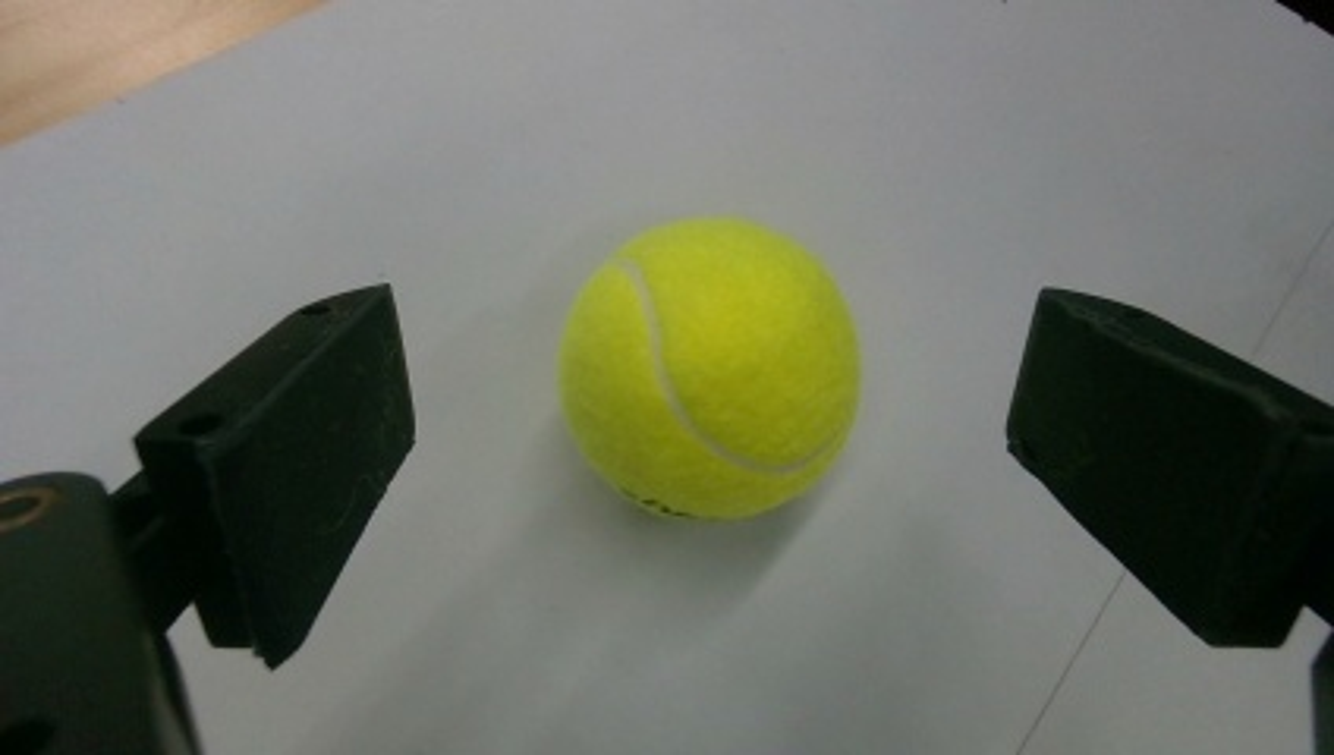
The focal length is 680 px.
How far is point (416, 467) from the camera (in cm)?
16.7
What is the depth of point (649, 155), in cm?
21.8
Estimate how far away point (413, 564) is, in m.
0.16
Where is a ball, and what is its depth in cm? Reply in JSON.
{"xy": [709, 369], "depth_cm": 12.3}
